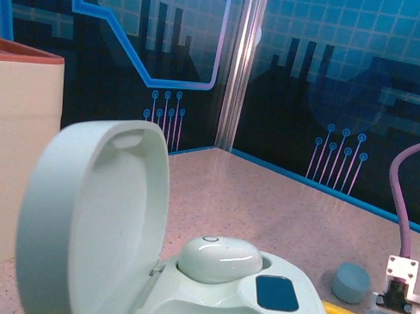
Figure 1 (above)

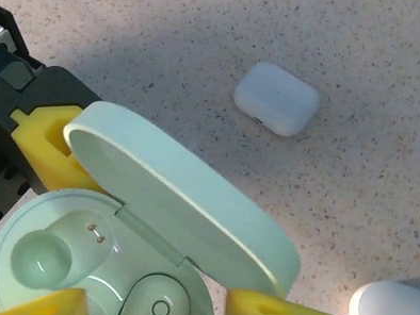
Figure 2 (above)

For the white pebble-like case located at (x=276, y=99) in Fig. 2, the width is 58 millimetres.
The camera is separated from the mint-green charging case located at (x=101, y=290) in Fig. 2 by 100 millimetres.
